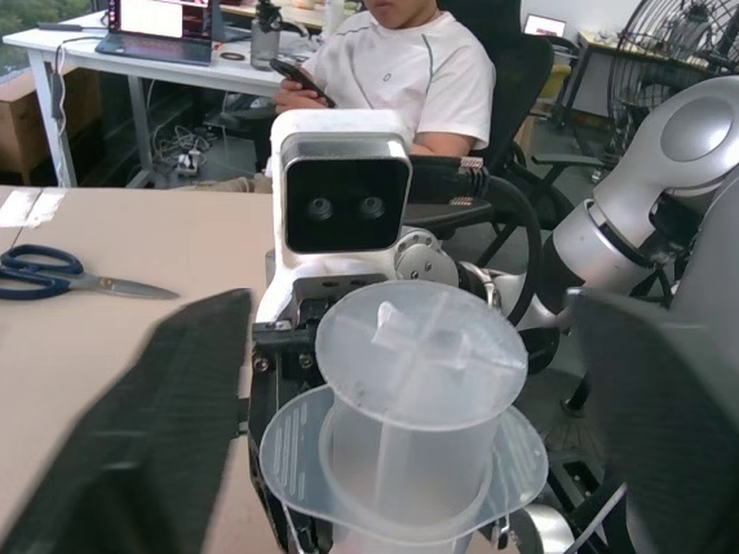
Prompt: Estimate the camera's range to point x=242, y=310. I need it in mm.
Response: 96 mm.

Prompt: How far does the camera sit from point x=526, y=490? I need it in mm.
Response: 123 mm.

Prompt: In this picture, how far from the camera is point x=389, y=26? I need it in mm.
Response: 1017 mm.

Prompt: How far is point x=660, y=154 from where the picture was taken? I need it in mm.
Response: 316 mm.

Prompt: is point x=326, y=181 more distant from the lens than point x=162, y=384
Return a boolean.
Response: True

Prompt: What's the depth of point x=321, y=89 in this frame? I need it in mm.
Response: 1041 mm.

